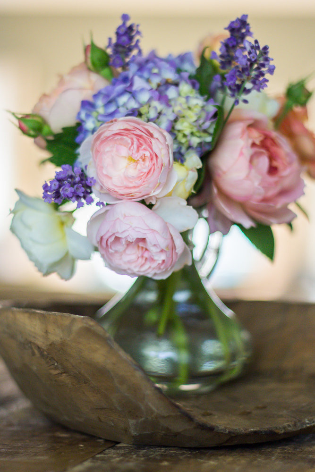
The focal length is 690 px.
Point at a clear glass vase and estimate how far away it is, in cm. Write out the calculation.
Location: (179, 331)
Opposite edges: (117, 297), (243, 369)
Size in pixels = √((243 - 117)² + (369 - 297)²) = 145 px
True size ≈ 11.8 cm
Distance = focal length × true size / size in pixels = 690 × 11.8 / 145 = 56.2 cm
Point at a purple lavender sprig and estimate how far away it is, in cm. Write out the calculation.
Location: (242, 63)
Opposite edges: (241, 16), (243, 101)
Size in pixels = √((243 - 241)² + (101 - 16)²) = 85 px
True size ≈ 6.3 cm
Distance = focal length × true size / size in pixels = 690 × 6.3 / 85 = 51.1 cm
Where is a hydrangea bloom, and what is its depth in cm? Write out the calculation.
Location: (156, 102)
Opposite edges: (83, 101), (215, 111)
Size in pixels = √((215 - 83)² + (111 - 101)²) = 132 px
True size ≈ 9.8 cm
Distance = focal length × true size / size in pixels = 690 × 9.8 / 132 = 51.2 cm
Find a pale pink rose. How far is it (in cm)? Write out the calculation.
Location: (252, 174)
Opposite edges: (249, 227), (254, 112)
Size in pixels = √((254 - 249)² + (227 - 112)²) = 115 px
True size ≈ 8.8 cm
Distance = focal length × true size / size in pixels = 690 × 8.8 / 115 = 52.8 cm
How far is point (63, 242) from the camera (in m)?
0.527
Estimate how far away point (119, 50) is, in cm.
54.0
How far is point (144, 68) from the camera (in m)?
0.518
